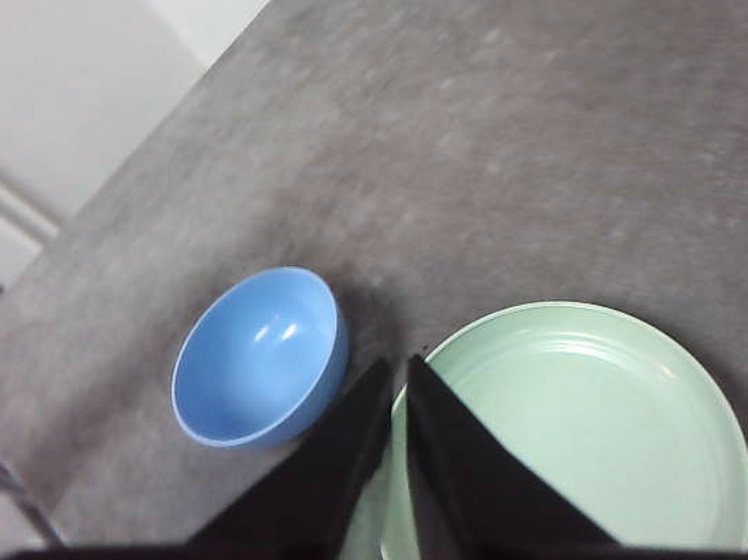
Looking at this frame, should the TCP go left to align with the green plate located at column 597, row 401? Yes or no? No.
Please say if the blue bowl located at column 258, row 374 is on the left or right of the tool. Left.
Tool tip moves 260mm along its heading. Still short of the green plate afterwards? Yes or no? No.
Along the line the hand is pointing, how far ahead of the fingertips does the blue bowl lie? About 308mm.
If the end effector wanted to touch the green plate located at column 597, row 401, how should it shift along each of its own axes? Right: 116mm, then down: 151mm, then forward: 194mm.
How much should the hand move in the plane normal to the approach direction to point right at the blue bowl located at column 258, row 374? Left: 108mm, then down: 210mm.
